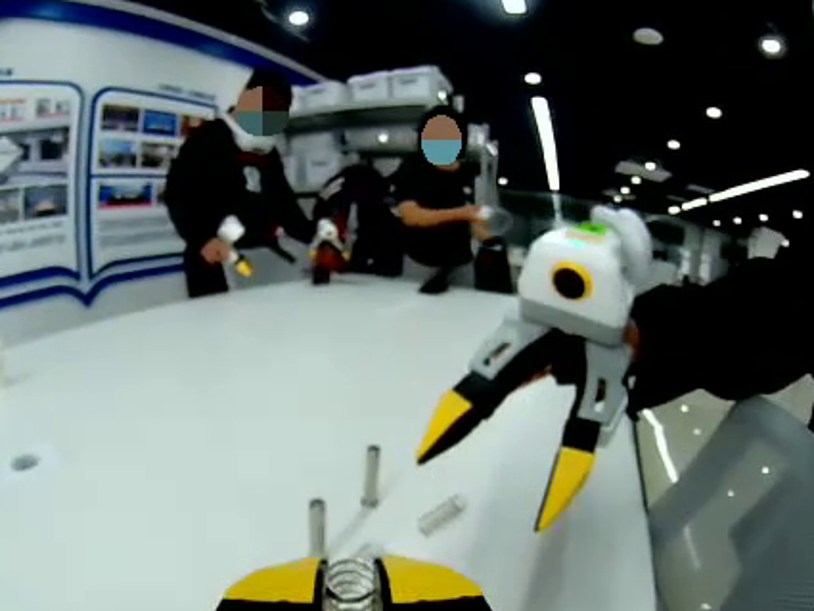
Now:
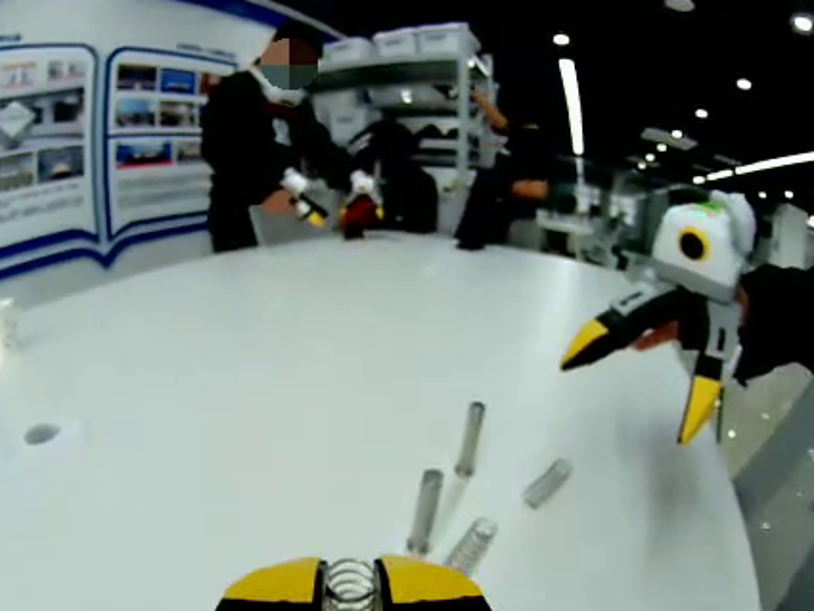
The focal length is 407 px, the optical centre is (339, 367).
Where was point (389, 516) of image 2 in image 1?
[297, 537]
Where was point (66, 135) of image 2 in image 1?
[51, 172]
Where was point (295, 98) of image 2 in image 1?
[266, 146]
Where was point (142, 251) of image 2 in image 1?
[121, 291]
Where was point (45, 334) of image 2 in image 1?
[28, 372]
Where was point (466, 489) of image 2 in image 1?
[368, 518]
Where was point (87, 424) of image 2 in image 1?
[63, 455]
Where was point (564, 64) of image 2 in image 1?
[536, 102]
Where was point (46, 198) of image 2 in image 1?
[31, 234]
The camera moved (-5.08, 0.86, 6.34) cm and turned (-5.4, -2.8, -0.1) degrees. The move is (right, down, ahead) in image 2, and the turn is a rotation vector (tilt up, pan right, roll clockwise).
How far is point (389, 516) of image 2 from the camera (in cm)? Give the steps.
Same point in image 1: (297, 537)
Lens distortion: too large to triangulate
Depth ≈ 25.0 cm
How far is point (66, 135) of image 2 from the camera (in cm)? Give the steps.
Same point in image 1: (51, 172)
Lens distortion: too large to triangulate
Depth ≈ 139.2 cm
